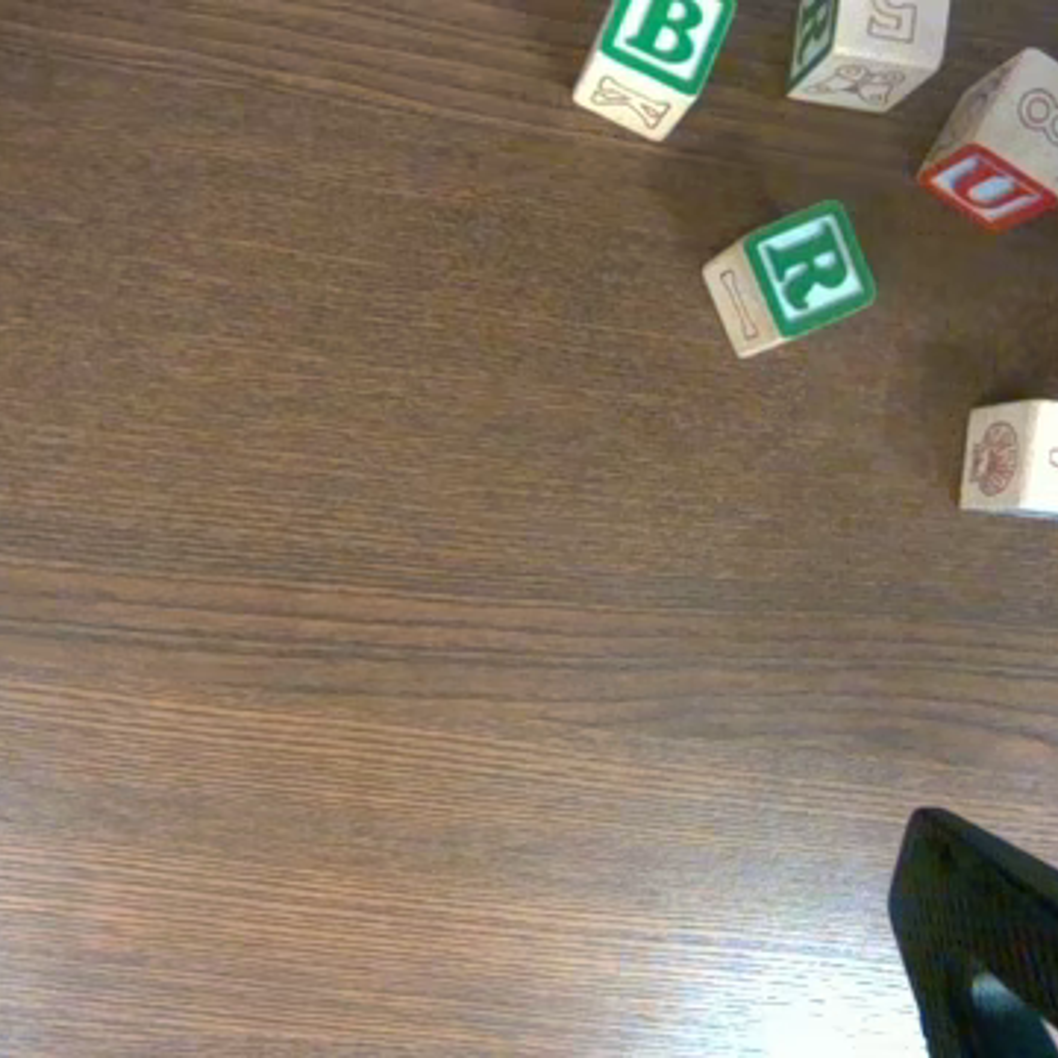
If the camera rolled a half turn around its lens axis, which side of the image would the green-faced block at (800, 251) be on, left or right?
Left.
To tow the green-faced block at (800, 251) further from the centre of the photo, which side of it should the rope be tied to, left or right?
Right.
